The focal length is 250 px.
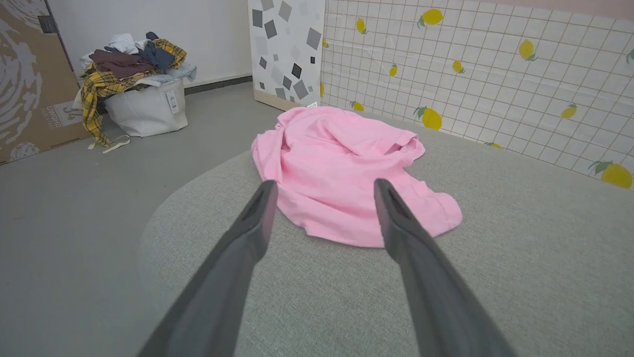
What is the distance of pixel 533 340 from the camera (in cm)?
18.1

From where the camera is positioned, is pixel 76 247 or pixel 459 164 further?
pixel 76 247

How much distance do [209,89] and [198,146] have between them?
746 mm

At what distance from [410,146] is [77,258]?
0.85 metres

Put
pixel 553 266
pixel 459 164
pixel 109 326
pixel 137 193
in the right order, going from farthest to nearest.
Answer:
1. pixel 137 193
2. pixel 109 326
3. pixel 459 164
4. pixel 553 266

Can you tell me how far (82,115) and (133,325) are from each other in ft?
3.27

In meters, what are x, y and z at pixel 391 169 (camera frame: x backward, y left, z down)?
(-0.315, -0.094, -0.012)

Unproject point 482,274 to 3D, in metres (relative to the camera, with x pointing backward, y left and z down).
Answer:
(-0.223, -0.150, 0.087)

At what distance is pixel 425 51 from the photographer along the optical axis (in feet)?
2.73

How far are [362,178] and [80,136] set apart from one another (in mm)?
1346

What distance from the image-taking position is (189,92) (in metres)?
1.55

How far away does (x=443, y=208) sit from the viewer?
0.26m

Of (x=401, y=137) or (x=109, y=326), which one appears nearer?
(x=401, y=137)

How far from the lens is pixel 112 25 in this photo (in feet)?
3.65

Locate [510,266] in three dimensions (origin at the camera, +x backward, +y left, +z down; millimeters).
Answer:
(-228, -180, 82)

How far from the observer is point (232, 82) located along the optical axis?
170.1 centimetres

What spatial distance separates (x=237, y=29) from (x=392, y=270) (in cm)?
178.7

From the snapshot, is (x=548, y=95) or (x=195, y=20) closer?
(x=548, y=95)

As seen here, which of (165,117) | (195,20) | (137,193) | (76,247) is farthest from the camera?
(195,20)

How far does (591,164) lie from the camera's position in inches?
26.88

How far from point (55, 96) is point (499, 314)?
4.808ft

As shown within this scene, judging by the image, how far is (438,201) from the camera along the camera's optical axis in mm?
264

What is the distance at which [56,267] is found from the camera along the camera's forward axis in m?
0.59
